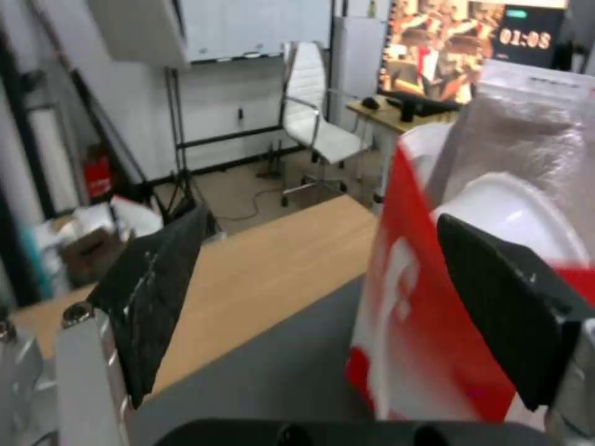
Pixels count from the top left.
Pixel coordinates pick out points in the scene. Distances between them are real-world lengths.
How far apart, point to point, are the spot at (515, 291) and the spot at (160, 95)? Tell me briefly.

Best guess: 2.90 metres.

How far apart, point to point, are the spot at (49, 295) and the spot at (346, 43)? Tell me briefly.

Best guess: 3.08 metres.

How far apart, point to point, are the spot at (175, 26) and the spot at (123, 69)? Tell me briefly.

Best guess: 1.31 metres.

